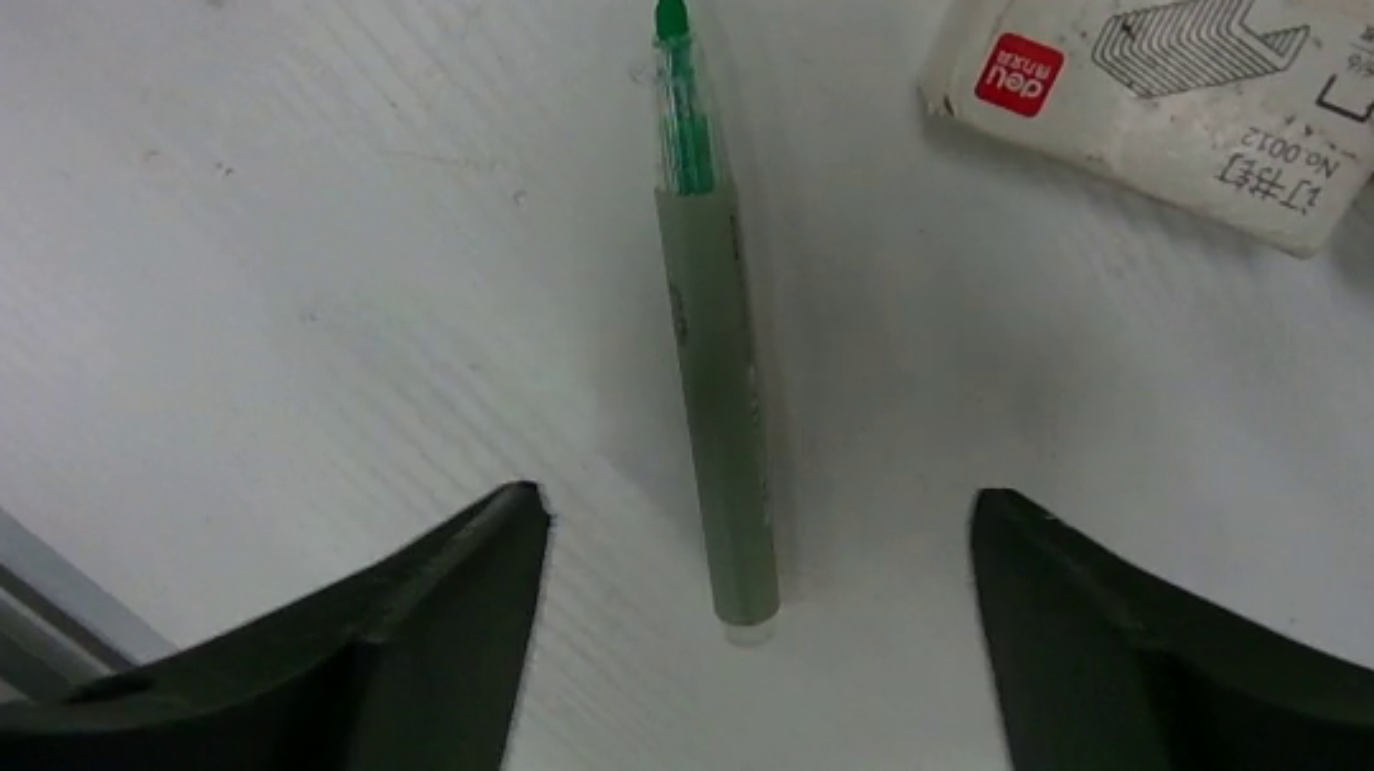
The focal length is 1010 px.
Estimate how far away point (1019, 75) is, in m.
0.120
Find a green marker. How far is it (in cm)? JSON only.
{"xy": [695, 194], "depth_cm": 13.8}
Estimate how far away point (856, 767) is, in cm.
19.8
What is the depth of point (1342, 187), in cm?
12.2
